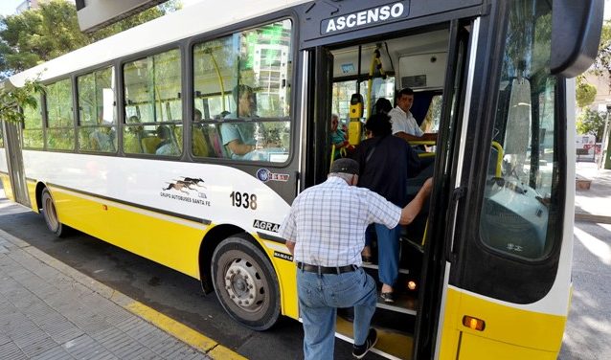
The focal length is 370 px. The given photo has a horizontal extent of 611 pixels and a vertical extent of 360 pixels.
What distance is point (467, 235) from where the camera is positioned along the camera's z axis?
2.03 meters

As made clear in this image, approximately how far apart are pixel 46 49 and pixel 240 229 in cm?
1969

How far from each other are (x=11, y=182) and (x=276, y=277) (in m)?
7.54

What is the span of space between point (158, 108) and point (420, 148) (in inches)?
115

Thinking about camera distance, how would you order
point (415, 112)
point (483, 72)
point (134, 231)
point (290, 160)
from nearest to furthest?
point (483, 72)
point (290, 160)
point (134, 231)
point (415, 112)

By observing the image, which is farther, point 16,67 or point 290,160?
point 16,67

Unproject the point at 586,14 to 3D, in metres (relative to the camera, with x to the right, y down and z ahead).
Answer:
(1.03, -0.61, 1.34)

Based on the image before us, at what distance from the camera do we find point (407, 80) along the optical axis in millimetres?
4910

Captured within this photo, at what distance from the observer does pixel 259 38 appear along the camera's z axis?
290cm

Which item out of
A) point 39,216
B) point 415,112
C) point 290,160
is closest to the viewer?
point 290,160

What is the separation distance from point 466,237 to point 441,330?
60 centimetres

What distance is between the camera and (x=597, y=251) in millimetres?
5723

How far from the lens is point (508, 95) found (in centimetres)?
197

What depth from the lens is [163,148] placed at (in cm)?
377

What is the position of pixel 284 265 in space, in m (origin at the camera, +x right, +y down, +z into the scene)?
(-0.16, 0.68, 2.89)

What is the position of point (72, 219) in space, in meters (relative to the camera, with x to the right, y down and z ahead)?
(-3.58, 0.61, 5.60)

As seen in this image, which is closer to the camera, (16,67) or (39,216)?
(39,216)

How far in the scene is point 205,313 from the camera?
3.76 meters

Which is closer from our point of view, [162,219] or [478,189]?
[478,189]

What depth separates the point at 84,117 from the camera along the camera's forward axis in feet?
16.3

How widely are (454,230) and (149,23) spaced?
3.60 m

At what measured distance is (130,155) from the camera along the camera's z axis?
13.7 feet

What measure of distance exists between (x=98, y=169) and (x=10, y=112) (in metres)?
2.09
